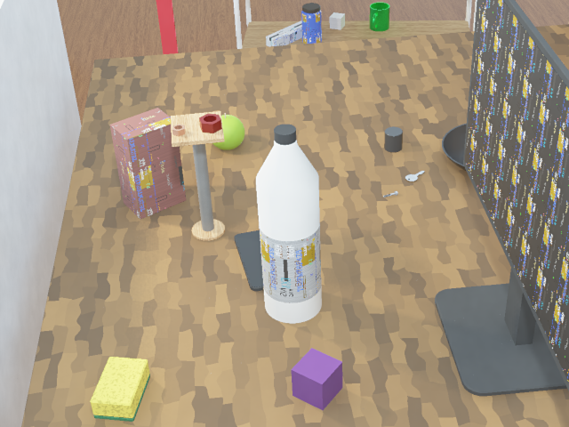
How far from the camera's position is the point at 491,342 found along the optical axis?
130.7 cm

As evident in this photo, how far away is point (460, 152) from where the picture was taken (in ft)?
5.685

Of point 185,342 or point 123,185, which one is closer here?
point 185,342

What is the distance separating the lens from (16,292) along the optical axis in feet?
4.946

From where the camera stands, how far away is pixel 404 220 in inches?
62.07

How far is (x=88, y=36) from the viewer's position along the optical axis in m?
3.913

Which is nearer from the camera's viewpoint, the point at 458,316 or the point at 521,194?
the point at 521,194

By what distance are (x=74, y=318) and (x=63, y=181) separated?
25.28 inches

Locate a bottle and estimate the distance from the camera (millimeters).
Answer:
(289, 230), 1274 millimeters

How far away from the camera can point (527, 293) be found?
3.902 feet

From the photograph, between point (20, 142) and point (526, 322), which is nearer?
point (526, 322)

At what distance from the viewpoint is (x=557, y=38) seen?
84.25 inches

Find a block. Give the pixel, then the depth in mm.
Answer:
(316, 378), 1210 mm

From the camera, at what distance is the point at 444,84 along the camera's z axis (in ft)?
6.493

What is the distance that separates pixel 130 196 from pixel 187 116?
21.5 centimetres

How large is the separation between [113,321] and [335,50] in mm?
1002

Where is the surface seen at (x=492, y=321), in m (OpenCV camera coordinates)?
(0.306, 0.159, 1.344)

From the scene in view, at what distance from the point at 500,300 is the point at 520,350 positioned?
0.108 metres

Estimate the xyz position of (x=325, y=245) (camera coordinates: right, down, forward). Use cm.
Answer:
(6.9, 5.3, 152.8)
